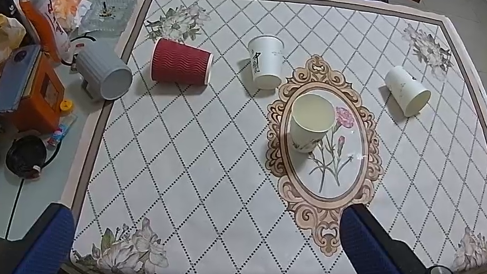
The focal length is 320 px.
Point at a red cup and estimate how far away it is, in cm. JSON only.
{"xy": [180, 62], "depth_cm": 60.5}
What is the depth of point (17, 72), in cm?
53.3
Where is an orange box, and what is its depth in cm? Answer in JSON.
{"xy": [37, 99], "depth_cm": 53.3}
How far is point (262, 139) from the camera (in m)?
0.576
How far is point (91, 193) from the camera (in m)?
0.533
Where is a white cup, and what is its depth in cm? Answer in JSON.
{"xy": [266, 62], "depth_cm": 60.6}
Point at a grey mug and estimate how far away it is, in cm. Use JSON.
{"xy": [105, 72], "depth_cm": 59.1}
